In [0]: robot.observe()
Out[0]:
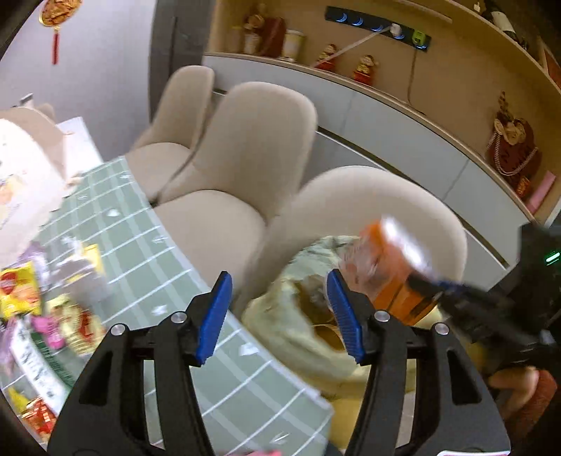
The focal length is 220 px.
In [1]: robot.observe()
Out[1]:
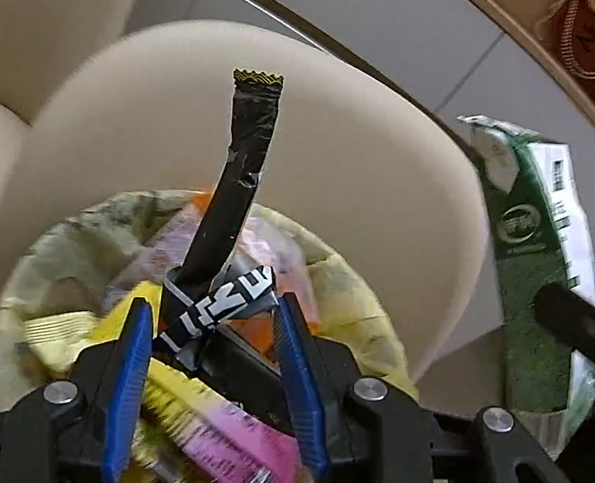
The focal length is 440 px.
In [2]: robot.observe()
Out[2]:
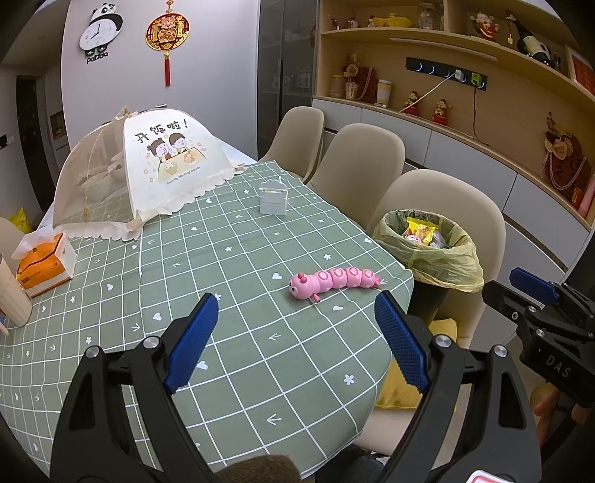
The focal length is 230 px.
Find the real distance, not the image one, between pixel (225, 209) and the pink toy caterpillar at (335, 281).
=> 30.7 cm
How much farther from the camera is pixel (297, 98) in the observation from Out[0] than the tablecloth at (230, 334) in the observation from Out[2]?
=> 31.6 cm
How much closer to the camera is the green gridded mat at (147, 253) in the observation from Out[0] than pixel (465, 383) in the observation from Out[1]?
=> 125.7 cm
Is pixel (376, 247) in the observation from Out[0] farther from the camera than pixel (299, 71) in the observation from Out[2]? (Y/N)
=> N
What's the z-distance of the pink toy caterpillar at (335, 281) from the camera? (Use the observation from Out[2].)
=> 33.1 cm
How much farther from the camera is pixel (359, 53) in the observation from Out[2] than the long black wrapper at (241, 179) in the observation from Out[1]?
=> 100.1 cm
